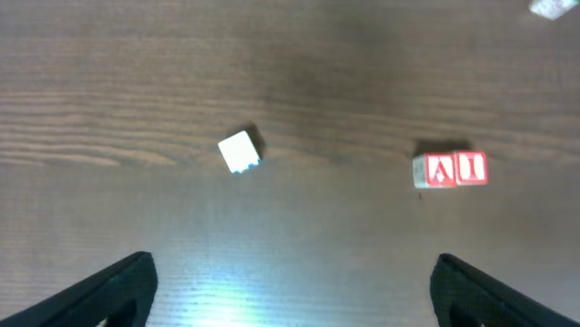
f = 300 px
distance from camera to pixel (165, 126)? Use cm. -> 31.9 centimetres from the camera.
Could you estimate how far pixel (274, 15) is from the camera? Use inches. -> Roughly 13.2 inches from the viewpoint.
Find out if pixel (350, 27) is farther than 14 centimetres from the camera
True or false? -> true
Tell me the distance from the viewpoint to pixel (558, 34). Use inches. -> The camera is 13.3 inches from pixel (558, 34).
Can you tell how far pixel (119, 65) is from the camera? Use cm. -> Pixel (119, 65) sits about 32.6 centimetres away.
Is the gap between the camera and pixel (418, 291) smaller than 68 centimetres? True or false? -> true
